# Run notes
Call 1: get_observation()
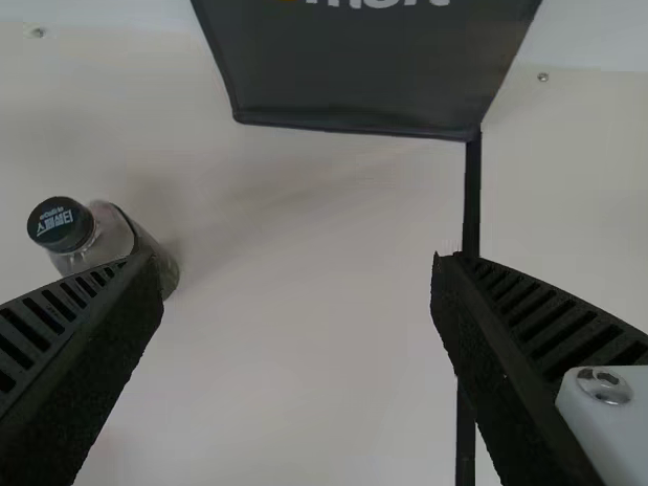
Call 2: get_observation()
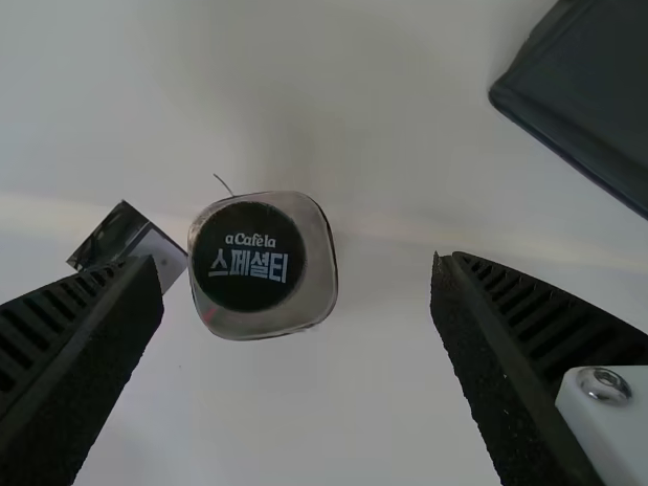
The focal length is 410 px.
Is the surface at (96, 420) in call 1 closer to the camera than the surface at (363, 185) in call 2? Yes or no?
yes
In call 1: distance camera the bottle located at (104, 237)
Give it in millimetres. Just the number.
315
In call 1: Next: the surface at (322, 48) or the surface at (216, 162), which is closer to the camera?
surface at (322, 48)
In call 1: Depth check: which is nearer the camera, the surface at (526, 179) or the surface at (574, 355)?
surface at (574, 355)
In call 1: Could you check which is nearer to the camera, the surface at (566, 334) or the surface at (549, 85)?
surface at (566, 334)
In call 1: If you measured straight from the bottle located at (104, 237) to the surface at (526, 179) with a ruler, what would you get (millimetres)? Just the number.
435
